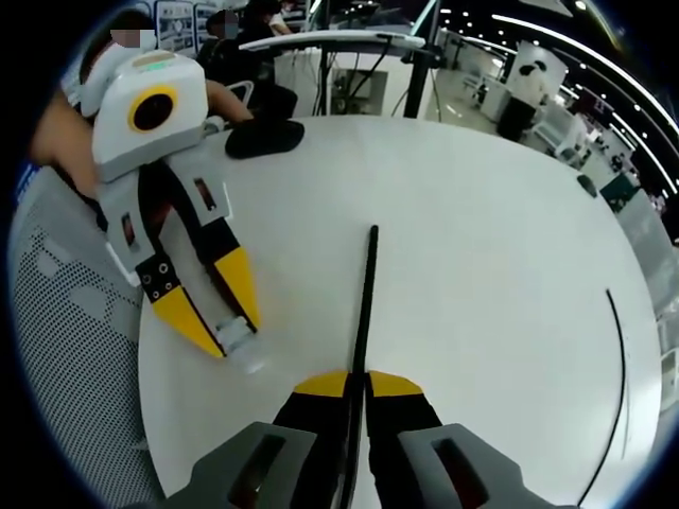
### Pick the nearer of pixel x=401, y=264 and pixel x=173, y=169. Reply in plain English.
Pretty sure it's pixel x=173, y=169.

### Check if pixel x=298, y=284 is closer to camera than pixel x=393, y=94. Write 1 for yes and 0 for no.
1

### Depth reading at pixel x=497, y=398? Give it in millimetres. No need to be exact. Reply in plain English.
Its depth is about 112 mm.

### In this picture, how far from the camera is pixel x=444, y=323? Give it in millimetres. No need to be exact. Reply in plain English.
It's roughly 141 mm from the lens.

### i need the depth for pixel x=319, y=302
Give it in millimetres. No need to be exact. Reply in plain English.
143 mm, roughly.

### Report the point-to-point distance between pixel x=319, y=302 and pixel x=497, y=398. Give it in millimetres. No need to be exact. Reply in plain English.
I get 145 mm.

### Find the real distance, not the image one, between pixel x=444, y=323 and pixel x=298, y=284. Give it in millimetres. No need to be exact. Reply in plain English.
I'd say 103 mm.

